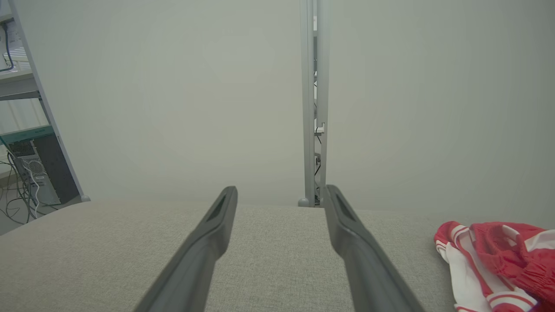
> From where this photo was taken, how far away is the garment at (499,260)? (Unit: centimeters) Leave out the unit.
20.6
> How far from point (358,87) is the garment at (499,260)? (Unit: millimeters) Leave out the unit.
492
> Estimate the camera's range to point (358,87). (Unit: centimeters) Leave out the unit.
59.7
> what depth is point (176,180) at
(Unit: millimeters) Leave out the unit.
778
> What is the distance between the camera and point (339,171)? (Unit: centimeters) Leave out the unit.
68.7
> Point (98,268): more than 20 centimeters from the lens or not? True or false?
true
